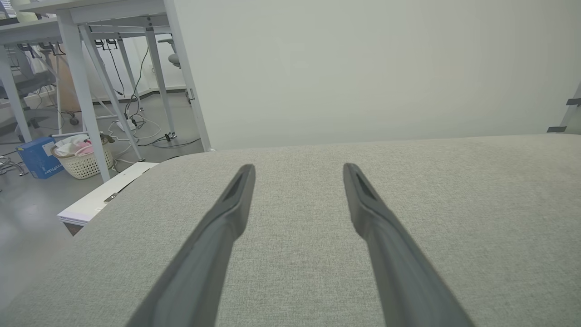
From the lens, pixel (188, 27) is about 61.4cm away.
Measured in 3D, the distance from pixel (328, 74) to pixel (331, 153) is 30.0cm.
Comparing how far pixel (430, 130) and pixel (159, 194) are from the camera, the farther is pixel (430, 130).
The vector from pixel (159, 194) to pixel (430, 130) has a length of 76.6cm.
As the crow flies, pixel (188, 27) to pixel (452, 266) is 76.8cm.
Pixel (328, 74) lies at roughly 64.6cm from the camera.
